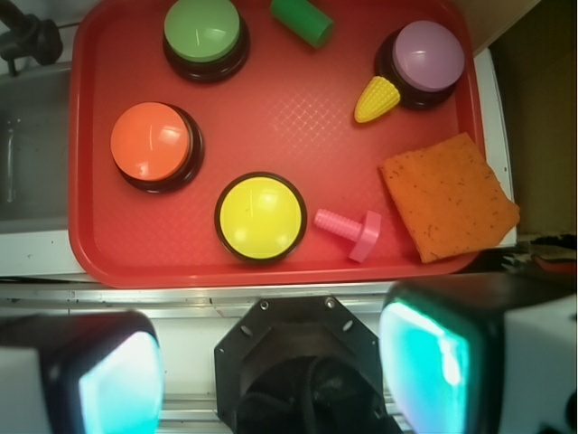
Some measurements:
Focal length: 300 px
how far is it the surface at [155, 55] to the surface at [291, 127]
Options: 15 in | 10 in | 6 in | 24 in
6 in
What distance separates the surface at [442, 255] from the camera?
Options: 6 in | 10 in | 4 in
10 in
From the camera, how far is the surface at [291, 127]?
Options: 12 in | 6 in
12 in
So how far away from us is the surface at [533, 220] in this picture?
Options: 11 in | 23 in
11 in
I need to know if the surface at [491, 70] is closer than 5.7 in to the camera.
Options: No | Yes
No
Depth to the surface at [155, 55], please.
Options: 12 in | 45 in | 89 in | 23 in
12 in
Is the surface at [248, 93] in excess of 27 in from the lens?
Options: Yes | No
No
